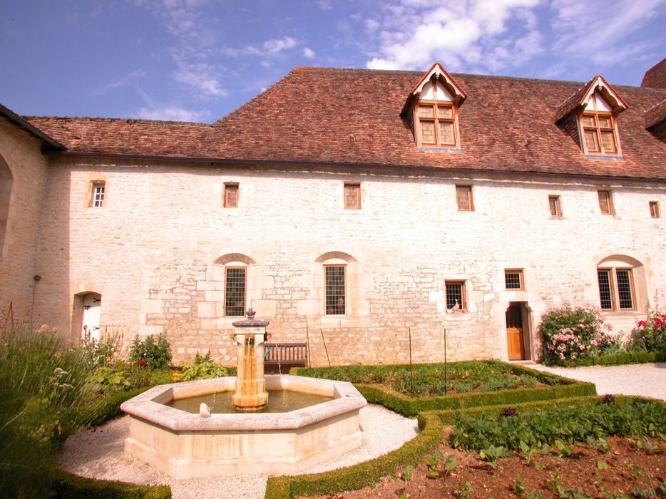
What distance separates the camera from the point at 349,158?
12.3 metres

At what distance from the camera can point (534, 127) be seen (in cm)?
1495

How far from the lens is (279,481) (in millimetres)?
4324

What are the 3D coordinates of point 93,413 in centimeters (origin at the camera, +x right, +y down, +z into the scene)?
(-415, 285, 650)

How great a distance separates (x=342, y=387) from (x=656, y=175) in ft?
48.0

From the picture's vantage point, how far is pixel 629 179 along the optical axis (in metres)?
13.5

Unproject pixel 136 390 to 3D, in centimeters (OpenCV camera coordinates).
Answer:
(-418, 299, 797)

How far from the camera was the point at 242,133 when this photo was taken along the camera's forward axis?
42.3 feet

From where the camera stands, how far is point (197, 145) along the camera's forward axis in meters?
12.3

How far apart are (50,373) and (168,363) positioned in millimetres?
5222

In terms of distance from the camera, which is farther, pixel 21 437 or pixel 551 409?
pixel 551 409

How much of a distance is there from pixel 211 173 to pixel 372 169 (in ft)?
17.2

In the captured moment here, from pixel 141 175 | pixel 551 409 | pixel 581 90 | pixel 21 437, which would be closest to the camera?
pixel 21 437

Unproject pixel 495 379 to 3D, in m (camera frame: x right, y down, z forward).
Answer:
(3.74, 3.00, 8.63)

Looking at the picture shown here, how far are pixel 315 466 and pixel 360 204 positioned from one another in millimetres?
8742

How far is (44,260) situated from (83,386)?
642cm

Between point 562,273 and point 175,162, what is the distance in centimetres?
1348

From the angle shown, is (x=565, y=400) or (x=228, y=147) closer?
(x=565, y=400)

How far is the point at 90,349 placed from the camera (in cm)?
905

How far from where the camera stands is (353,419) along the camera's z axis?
5836 millimetres

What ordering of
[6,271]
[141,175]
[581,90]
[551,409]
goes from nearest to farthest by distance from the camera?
[551,409] < [6,271] < [141,175] < [581,90]

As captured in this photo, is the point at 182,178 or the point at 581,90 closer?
the point at 182,178

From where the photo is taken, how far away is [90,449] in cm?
579
